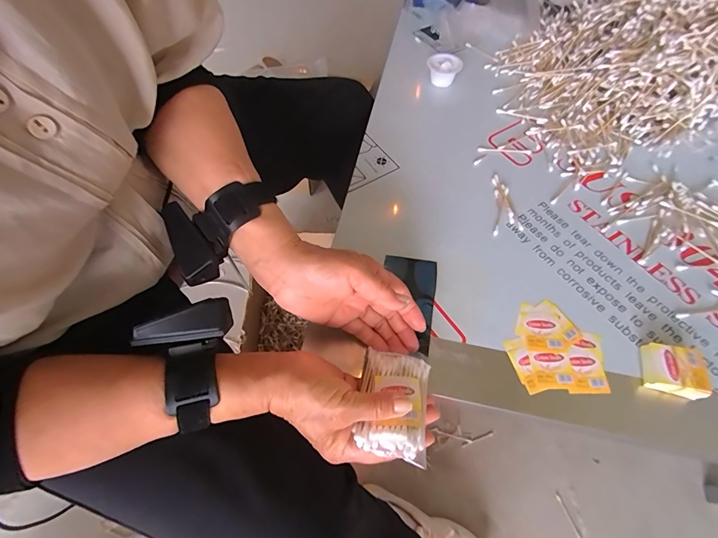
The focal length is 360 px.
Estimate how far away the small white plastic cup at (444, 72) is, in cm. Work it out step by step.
Edges: (427, 66), (462, 66)
Actual size ≈ 5.8 cm
Size in the image = 462 − 427 = 35 px
Distance from the camera = focal length × actual size / size in the image = 360 × 5.8 / 35 = 59.7 cm
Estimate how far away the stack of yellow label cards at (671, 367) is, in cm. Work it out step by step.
Edges: (640, 367), (709, 376)
Actual size ≈ 6.6 cm
Size in the image = √((709 − 640)² + (376 − 367)²) = 70 px
Distance from the camera = focal length × actual size / size in the image = 360 × 6.6 / 70 = 33.9 cm
